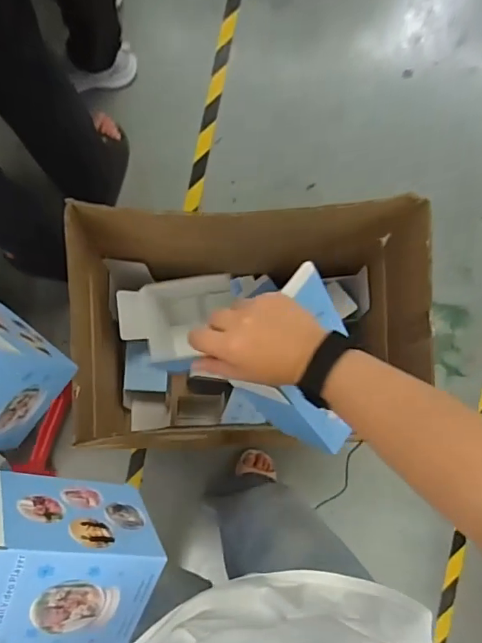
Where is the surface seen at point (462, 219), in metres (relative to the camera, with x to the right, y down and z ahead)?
(0.568, -0.242, 1.362)

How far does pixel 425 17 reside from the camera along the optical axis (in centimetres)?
160.5

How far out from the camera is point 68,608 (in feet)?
1.064

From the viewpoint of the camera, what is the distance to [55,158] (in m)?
1.139

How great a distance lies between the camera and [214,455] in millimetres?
1261

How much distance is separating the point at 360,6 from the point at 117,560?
5.596 ft

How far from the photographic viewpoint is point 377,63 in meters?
1.558

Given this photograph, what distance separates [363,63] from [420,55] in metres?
0.162

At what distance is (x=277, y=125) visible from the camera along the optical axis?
4.854 feet

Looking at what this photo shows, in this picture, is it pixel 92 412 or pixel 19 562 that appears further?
pixel 92 412

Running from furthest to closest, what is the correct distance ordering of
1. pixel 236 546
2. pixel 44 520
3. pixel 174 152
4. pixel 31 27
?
pixel 174 152
pixel 31 27
pixel 236 546
pixel 44 520

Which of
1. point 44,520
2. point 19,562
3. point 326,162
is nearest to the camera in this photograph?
point 19,562

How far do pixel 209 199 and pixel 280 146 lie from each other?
10.03 inches

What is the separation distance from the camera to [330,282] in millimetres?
1212

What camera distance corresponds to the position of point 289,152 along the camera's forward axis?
1.464m

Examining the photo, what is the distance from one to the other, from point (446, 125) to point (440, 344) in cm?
59.4

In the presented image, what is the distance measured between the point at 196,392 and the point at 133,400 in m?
0.169

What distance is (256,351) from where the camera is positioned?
16.17 inches

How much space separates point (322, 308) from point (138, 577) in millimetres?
312

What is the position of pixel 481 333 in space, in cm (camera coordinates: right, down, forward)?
(64.6, 5.1, 135.7)

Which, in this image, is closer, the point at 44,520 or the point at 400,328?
the point at 44,520

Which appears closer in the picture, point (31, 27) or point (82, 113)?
point (31, 27)

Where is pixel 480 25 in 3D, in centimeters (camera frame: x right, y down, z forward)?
(65.8, -79.0, 158.2)
